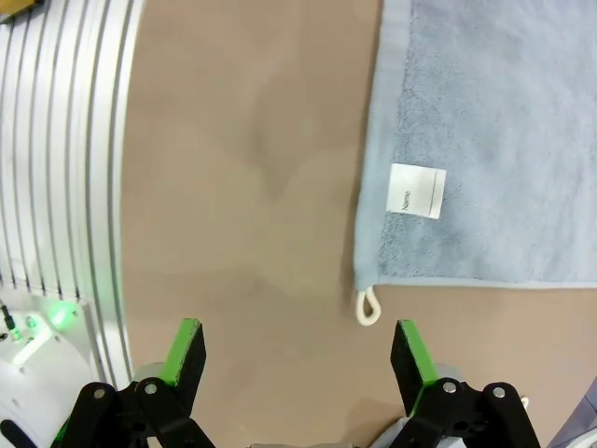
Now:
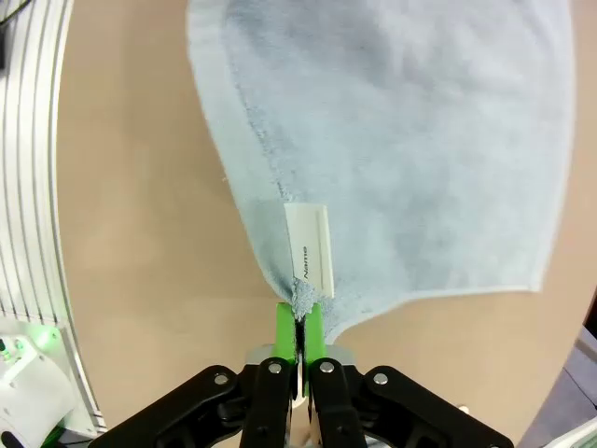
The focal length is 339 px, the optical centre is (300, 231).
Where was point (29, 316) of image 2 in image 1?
[45, 290]
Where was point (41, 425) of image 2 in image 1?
[53, 418]
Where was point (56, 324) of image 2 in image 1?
[78, 300]
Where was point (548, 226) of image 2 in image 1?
out of view
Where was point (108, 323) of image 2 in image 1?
[169, 300]
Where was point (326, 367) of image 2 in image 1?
on the gripper
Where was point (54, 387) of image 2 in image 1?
[71, 373]
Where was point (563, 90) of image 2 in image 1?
out of view
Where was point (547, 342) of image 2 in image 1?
out of view
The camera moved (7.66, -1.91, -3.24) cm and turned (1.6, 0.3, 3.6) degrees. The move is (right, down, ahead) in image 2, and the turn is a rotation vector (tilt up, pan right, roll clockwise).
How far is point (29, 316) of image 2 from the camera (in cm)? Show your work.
In image 1: (45, 290)
Lens distortion: too large to triangulate
Depth ≈ 38.8 cm
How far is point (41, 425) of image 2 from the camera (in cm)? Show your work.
In image 1: (53, 418)
Lens distortion: too large to triangulate
Depth ≈ 32.1 cm
